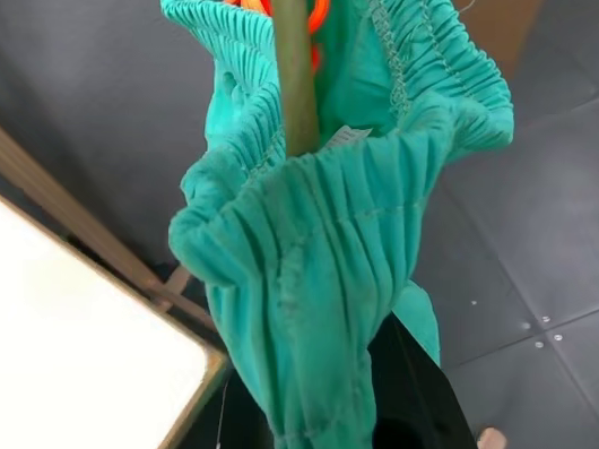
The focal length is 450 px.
Which is nearer in depth, point x=590, y=123 or point x=237, y=14? Reply in plain English.
Answer:
That would be point x=237, y=14.
Which is farther away in this picture, point x=457, y=127 or point x=555, y=252? Reply in plain English.
Answer:
Point x=555, y=252 is further away.
how far point x=555, y=252 from point x=237, y=14
Reply in plain English.
Answer:
I'd say 103.2 cm.
Judge whether point x=270, y=124 lies more than 5 cm away from the camera. (yes/no)
Answer:
yes
distance camera point x=442, y=419
Reply in plain English.
Answer:
Close to 6.4 cm.
I'm wondering how far point x=270, y=124 is from point x=565, y=343. Reply in plain English.
Answer:
Straight line: 102.3 cm.
